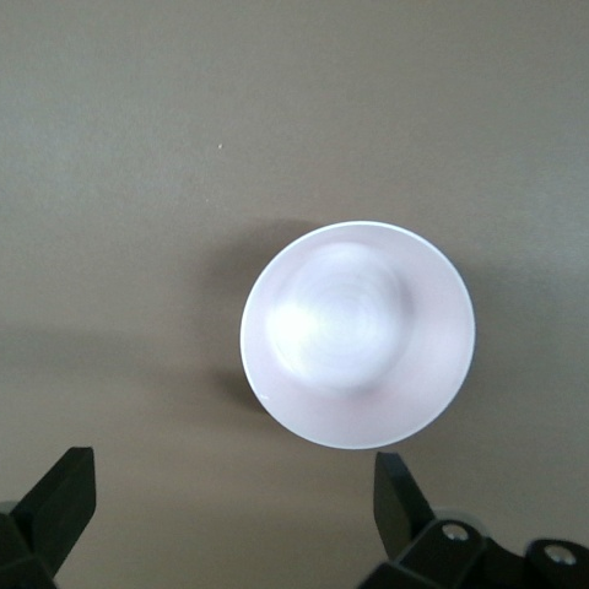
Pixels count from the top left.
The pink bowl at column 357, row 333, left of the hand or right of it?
right

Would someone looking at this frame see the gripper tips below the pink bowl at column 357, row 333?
yes

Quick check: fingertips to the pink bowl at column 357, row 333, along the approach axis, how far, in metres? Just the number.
0.129

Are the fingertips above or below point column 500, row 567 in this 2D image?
above

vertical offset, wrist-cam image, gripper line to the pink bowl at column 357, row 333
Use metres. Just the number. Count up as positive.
+0.031

